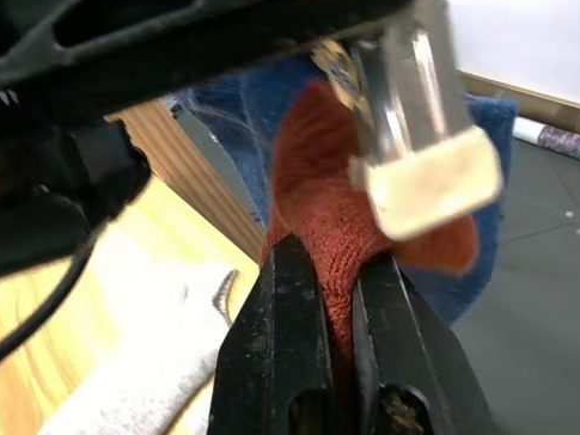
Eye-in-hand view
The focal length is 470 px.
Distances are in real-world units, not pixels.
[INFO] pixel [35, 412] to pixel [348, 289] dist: 363 mm
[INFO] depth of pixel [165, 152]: 446 mm
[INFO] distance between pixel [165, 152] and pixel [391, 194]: 409 mm
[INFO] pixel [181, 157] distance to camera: 456 mm
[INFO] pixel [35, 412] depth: 345 mm
